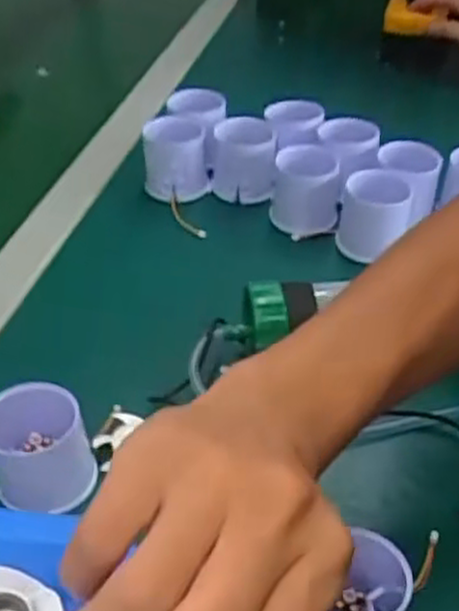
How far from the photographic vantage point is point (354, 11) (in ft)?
3.379

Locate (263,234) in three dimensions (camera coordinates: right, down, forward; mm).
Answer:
(29, -56, 646)

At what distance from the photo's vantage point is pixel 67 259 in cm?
57.0

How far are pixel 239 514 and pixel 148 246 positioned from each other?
0.432 m

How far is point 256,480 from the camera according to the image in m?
0.209

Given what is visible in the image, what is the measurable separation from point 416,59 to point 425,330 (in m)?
0.666

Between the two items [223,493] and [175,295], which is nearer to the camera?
[223,493]

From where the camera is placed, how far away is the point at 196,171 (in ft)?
2.238

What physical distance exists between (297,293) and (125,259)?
16.4 cm

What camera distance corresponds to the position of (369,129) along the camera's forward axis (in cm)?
66.1

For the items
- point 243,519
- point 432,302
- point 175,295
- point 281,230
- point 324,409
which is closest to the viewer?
point 243,519

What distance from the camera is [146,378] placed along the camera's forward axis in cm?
53.6

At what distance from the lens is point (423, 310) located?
322 millimetres

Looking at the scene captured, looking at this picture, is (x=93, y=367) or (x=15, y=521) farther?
(x=93, y=367)

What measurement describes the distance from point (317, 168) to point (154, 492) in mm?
463

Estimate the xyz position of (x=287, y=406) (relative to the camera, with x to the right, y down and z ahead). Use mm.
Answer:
(21, 37, 275)

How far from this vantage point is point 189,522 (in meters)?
0.198

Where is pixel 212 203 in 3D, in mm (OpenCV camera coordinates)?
(-14, -85, 683)

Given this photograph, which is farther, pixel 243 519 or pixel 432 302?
pixel 432 302

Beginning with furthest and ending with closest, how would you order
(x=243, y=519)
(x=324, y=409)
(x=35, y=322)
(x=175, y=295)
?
(x=175, y=295), (x=35, y=322), (x=324, y=409), (x=243, y=519)

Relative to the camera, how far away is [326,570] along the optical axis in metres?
0.200

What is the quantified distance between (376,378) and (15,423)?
219mm

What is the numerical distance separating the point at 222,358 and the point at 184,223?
7.26 inches
